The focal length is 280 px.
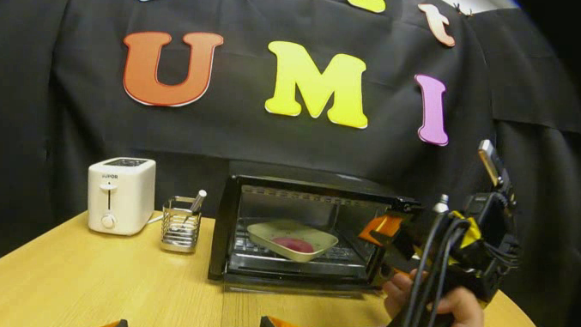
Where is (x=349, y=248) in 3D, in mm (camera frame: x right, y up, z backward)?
(125, -180, -512)

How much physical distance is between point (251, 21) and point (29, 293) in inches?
38.06

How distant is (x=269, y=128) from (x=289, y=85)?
0.562ft

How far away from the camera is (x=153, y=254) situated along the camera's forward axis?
414 mm

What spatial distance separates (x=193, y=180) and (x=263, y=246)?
396mm

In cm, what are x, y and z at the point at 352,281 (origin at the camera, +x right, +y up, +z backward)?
(12.0, -21.8, -42.9)

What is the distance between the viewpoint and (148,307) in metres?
0.27

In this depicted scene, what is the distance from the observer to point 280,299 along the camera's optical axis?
36.8cm

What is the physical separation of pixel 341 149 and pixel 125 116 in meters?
0.66

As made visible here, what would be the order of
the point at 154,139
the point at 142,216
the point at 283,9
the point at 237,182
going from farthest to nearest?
the point at 283,9, the point at 154,139, the point at 142,216, the point at 237,182

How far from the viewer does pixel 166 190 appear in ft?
2.39

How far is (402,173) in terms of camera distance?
911mm

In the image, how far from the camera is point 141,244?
1.443 ft

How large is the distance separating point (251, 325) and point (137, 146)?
643 millimetres

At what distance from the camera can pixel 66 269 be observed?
10.97 inches

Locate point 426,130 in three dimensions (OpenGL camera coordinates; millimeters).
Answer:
(513, 155, -916)

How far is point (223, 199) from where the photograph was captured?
367mm

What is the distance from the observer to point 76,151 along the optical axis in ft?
2.14

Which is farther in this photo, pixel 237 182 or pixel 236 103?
pixel 236 103

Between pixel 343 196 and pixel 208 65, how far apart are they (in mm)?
617

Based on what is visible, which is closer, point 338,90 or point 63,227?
point 63,227

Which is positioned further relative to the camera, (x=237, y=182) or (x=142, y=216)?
(x=142, y=216)

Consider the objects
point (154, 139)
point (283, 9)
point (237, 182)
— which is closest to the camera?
point (237, 182)
